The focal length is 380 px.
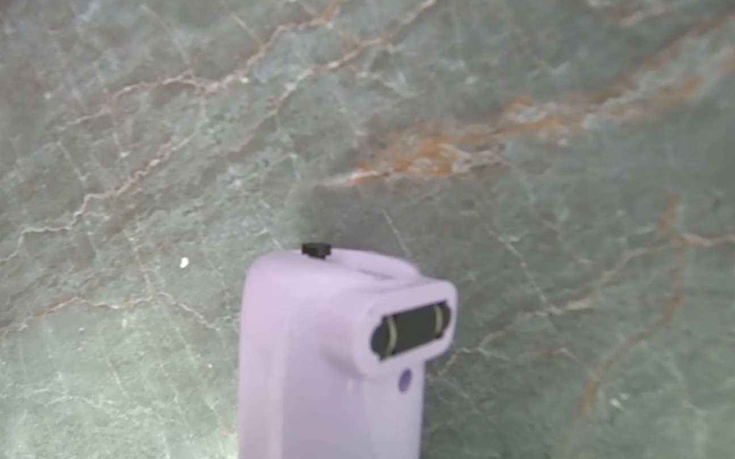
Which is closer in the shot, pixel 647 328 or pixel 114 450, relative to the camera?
pixel 647 328

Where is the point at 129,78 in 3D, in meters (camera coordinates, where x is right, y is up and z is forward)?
(-0.062, 0.036, 0.096)

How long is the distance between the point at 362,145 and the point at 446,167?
0.019m

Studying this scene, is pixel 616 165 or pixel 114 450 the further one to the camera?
pixel 114 450

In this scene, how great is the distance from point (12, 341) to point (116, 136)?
3.09 inches

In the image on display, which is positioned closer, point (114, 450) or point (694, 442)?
point (694, 442)

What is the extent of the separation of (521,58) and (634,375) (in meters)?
0.065

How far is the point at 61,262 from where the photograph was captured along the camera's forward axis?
10.5 cm

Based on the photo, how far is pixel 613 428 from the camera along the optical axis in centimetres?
8.6

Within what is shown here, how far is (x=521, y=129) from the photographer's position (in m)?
0.084

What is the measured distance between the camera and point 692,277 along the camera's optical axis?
0.081 meters

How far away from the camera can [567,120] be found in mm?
82

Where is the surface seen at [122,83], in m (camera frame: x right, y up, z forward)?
(-0.064, 0.035, 0.096)

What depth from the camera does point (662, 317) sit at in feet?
0.271

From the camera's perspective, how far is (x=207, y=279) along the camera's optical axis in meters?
0.098

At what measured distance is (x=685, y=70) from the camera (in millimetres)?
79

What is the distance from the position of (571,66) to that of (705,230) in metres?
0.039

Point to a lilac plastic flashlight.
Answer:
(322, 405)
